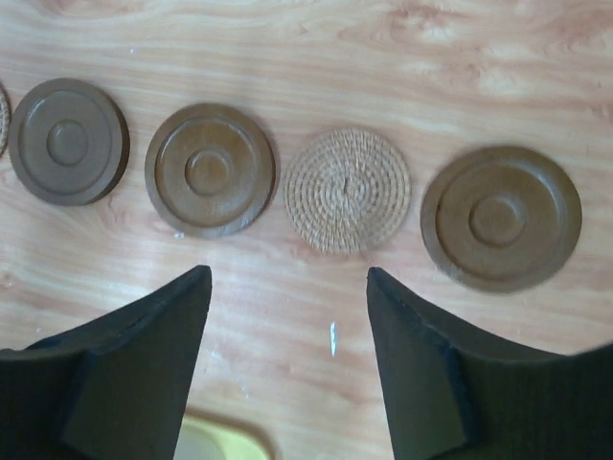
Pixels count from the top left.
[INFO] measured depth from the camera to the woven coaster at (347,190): 29.0 cm
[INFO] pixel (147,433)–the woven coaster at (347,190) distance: 22.7 cm
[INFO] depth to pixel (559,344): 27.7 cm
